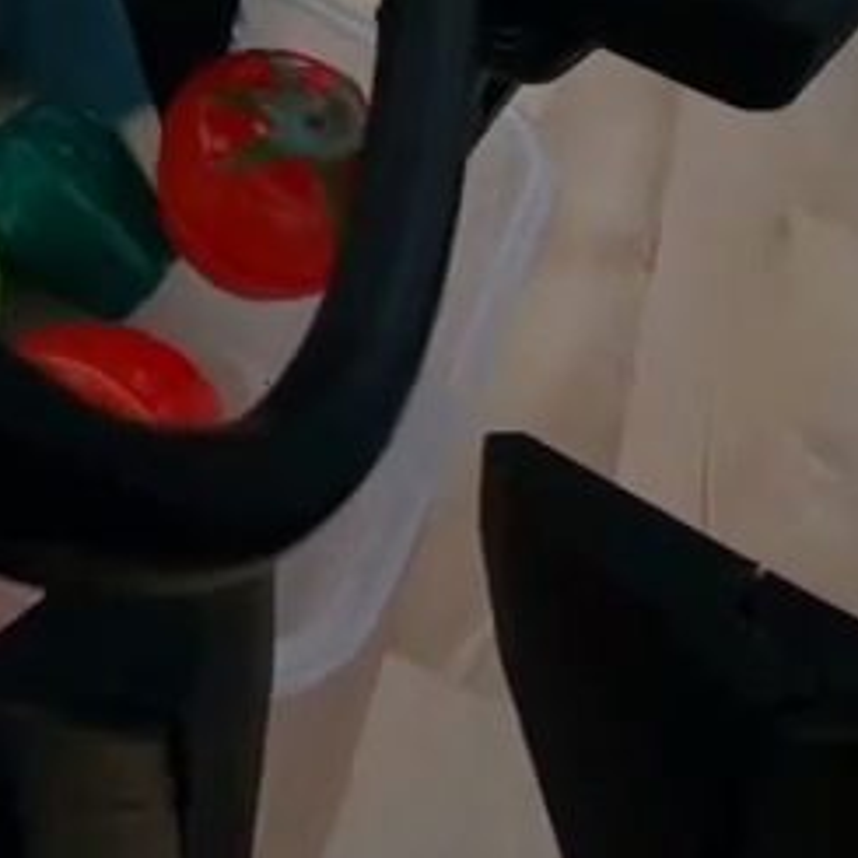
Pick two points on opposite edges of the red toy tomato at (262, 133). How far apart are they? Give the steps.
Physical size ≈ 5.2 cm
Edges: (231, 287), (279, 50)
Size in the image = √((279 − 231)² + (287 − 50)²) = 242 px
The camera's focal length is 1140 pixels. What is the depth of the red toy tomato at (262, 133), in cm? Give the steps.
Distance = focal length × physical size ÷ size in the image = 1140 × 5.2 ÷ 242 = 24.5 cm
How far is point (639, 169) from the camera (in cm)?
39.1
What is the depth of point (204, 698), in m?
0.07
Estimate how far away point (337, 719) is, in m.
0.25
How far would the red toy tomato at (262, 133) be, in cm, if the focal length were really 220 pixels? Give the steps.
Distance = focal length × physical size ÷ size in the image = 220 × 5.2 ÷ 242 = 4.7 cm
